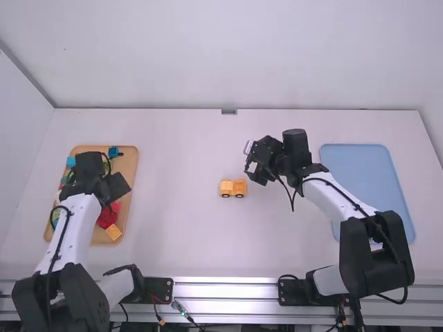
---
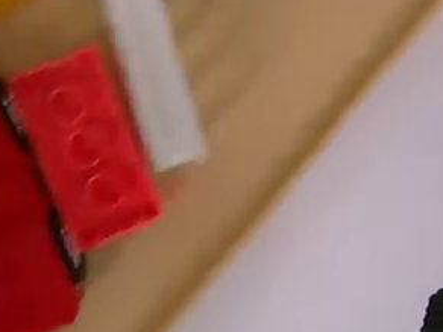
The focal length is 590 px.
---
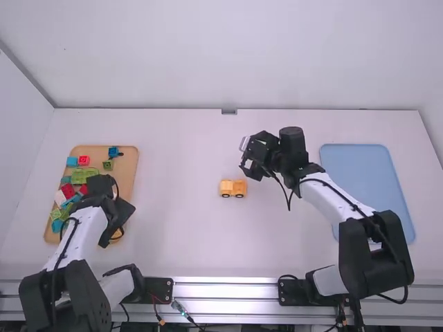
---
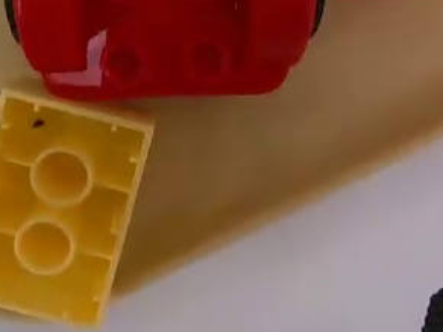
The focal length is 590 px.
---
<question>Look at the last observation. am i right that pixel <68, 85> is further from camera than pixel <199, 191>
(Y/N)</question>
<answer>N</answer>
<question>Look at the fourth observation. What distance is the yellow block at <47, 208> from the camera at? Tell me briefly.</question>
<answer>Somewhere near 5.0 inches.</answer>
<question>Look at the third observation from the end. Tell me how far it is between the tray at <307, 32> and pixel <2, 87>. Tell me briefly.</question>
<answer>4.3 inches</answer>
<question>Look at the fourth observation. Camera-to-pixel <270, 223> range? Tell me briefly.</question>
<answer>Close to 6.1 inches.</answer>
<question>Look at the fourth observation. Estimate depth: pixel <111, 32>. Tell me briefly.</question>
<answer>Looks like 4.4 inches.</answer>
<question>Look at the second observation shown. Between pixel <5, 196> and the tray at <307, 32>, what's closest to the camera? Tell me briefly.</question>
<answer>Going with pixel <5, 196>.</answer>
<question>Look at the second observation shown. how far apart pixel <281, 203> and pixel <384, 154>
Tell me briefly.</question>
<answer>About 1.6 inches apart.</answer>
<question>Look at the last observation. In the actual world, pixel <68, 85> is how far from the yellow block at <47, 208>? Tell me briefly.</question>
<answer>Best guess: 1.1 inches.</answer>
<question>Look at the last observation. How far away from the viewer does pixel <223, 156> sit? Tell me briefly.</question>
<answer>5.8 inches.</answer>
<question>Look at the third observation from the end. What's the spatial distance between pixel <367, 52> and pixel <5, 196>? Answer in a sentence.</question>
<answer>They're about 5.3 inches apart.</answer>
